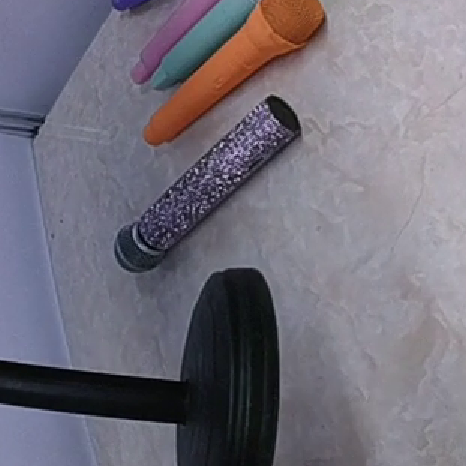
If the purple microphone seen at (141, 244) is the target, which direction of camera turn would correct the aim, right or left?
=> Left.
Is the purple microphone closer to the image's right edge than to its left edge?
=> No.
